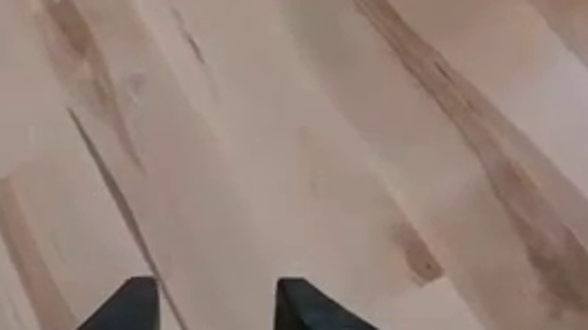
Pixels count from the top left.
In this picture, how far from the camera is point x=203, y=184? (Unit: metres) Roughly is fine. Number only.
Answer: 0.26
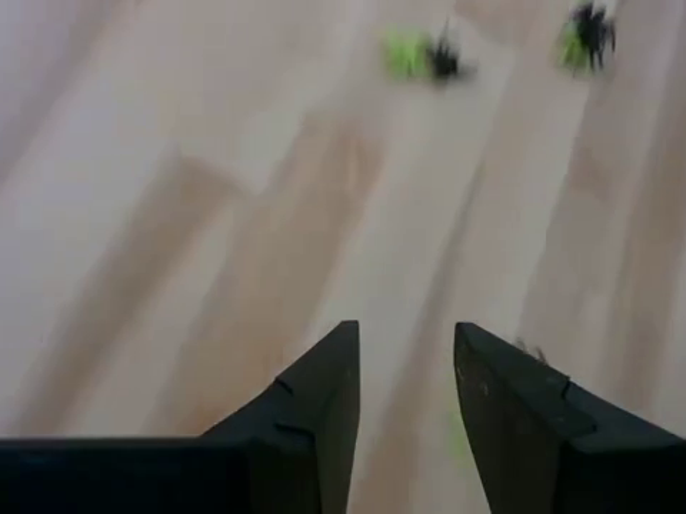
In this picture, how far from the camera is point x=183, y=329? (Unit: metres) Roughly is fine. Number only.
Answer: 0.19
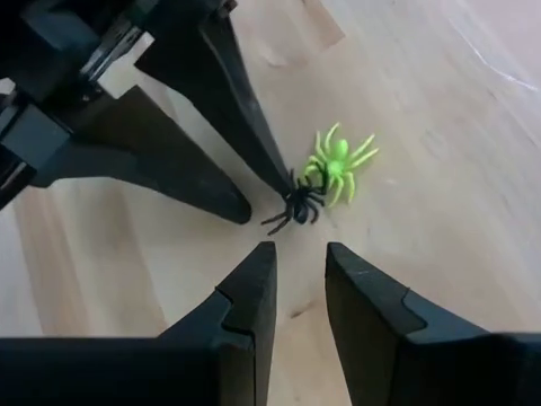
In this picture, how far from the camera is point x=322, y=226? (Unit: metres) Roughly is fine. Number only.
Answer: 0.15
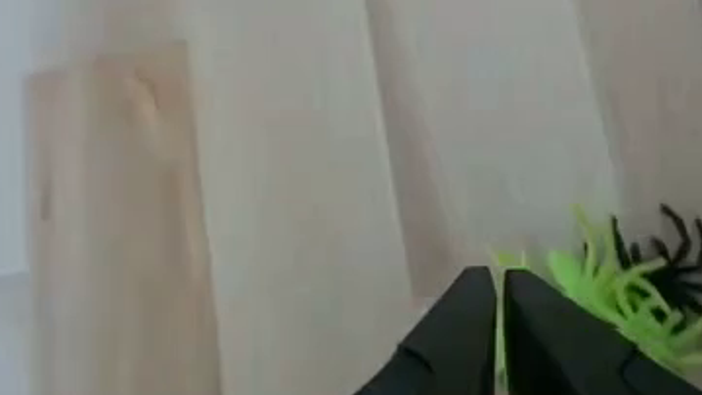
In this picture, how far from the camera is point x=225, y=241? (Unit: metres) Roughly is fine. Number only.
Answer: 0.14
